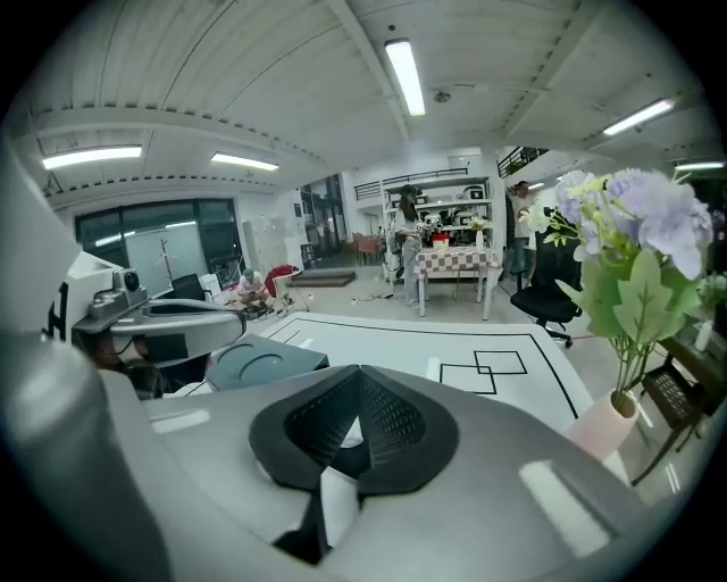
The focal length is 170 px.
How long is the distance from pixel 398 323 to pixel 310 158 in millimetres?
3904

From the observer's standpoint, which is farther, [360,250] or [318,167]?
[360,250]

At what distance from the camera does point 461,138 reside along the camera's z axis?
7.964 ft

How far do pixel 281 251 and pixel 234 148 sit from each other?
8.882ft

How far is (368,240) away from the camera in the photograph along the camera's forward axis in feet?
15.360

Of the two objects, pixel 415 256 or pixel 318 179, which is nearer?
pixel 415 256

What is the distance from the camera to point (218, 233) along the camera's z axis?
11.025 feet

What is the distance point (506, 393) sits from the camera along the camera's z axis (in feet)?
0.648

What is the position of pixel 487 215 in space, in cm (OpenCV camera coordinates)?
(231.2, -128.6, 261.9)

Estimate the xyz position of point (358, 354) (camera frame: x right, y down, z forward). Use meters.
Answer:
(-0.009, 0.157, 0.375)

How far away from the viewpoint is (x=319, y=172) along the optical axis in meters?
3.688

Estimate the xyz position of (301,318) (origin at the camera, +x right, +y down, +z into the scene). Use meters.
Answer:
(-0.218, 0.121, 0.590)

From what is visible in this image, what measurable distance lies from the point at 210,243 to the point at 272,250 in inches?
59.44

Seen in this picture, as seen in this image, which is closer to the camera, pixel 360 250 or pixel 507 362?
pixel 507 362

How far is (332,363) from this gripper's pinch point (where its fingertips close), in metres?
0.281

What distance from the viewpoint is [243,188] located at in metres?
3.479

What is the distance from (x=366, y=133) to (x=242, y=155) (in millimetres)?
2171

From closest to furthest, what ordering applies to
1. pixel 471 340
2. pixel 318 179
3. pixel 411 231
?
pixel 471 340, pixel 411 231, pixel 318 179

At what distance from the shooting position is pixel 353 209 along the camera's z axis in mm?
5225

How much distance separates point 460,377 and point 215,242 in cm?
491.4

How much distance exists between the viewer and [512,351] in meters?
0.274

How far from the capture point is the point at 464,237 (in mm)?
2832

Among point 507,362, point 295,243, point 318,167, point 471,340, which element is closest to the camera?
point 507,362

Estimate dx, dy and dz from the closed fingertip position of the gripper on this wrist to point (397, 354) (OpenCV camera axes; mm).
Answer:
(83, 97, 248)

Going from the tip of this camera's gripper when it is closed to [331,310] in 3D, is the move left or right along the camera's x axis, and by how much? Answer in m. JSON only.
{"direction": "left", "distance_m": 0.489}

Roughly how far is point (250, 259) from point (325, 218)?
2587mm

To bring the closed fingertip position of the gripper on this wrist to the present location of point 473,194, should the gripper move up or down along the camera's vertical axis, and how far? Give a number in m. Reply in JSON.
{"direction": "up", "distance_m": 1.533}
